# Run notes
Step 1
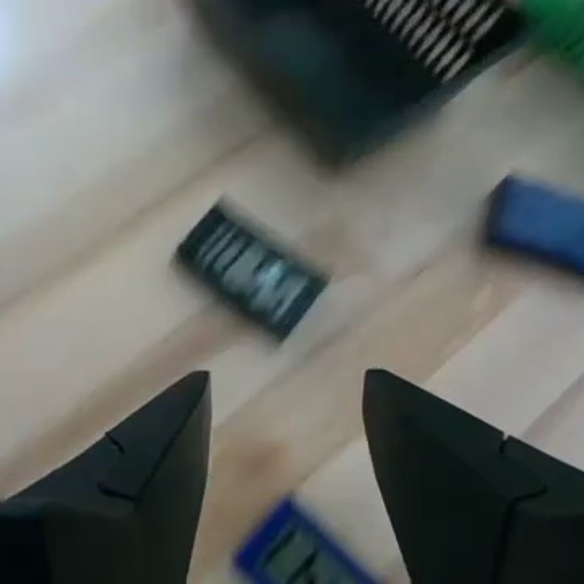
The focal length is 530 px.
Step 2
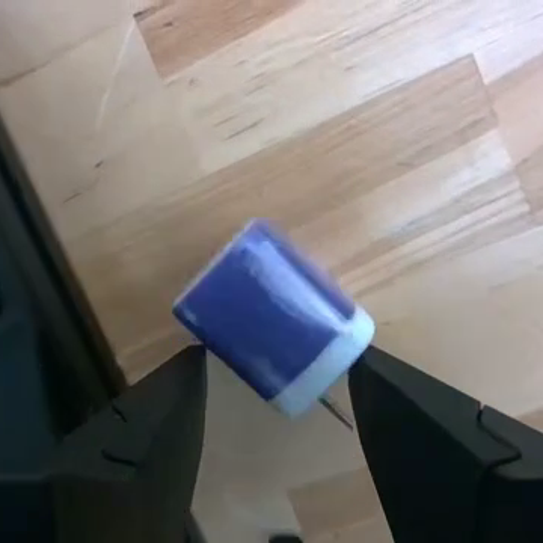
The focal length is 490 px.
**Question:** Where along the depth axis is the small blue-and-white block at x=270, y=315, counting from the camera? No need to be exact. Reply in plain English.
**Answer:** From the viewpoint of this photo, the small blue-and-white block at x=270, y=315 is 4 inches away.

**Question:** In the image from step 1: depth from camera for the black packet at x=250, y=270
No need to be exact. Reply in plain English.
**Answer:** The picture puts the black packet at x=250, y=270 at a depth of 9 inches.

